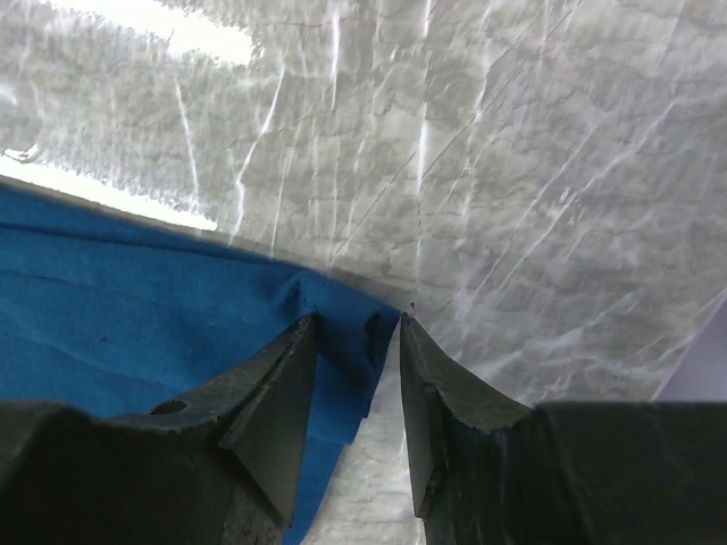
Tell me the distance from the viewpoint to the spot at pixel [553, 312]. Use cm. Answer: Approx. 15.2 cm.
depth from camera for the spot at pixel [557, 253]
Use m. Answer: Approx. 0.145 m.
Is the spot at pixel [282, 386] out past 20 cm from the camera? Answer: No.
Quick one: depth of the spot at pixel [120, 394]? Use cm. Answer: Approx. 17.4 cm.
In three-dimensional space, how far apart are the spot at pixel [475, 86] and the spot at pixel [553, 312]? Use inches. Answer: Approx. 3.1 in.
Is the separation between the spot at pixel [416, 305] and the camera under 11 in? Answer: Yes.
